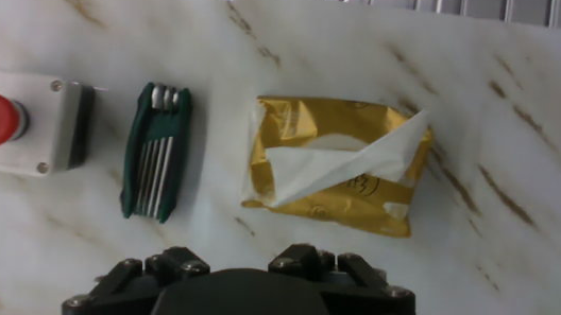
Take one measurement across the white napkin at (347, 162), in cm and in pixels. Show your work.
Real size ≈ 9.8 cm
Edge pixels: (274, 180), (418, 145)
Size in the image = √((418 − 274)² + (180 − 145)²) = 148 px
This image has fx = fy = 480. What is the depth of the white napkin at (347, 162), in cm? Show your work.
Distance from the camera = focal length × real size / size in the image = 480 × 9.8 / 148 = 31.8 cm
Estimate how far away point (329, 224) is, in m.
0.402
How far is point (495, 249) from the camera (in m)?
0.405
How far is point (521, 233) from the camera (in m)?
0.406
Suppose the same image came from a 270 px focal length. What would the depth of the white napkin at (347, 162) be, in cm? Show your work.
Distance from the camera = focal length × real size / size in the image = 270 × 9.8 / 148 = 17.9 cm
